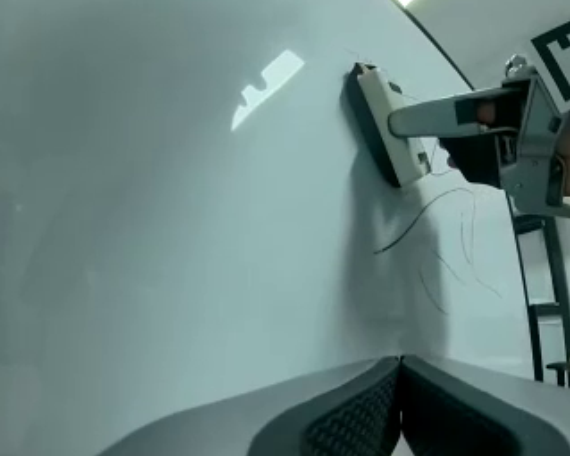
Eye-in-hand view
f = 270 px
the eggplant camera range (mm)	Not in view.
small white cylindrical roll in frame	N.
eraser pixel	(379, 126)
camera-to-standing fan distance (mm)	Standing fan not found.
